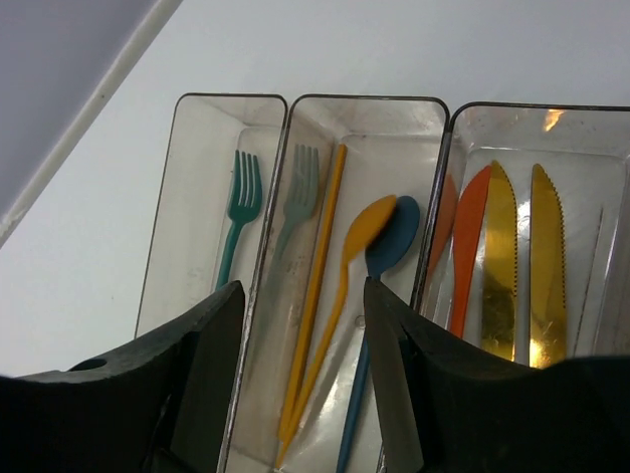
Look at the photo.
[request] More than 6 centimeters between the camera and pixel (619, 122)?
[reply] Yes.
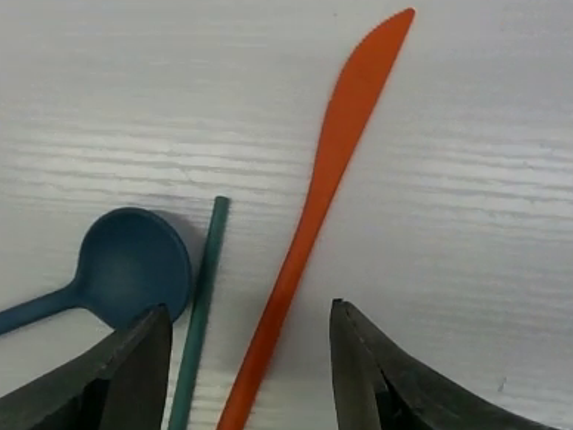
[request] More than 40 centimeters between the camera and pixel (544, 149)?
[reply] No.
